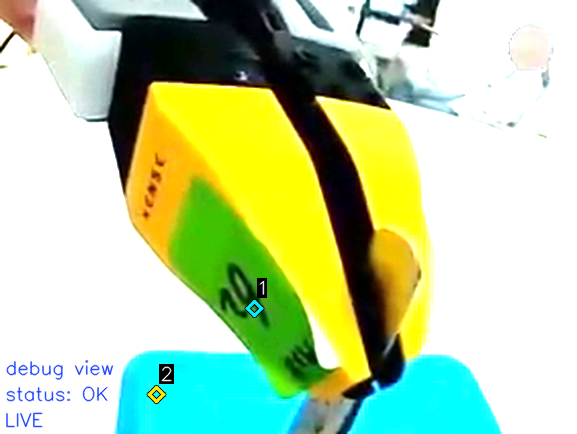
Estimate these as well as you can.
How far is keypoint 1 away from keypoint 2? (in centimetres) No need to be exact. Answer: 8
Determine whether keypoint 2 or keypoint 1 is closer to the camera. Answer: keypoint 1
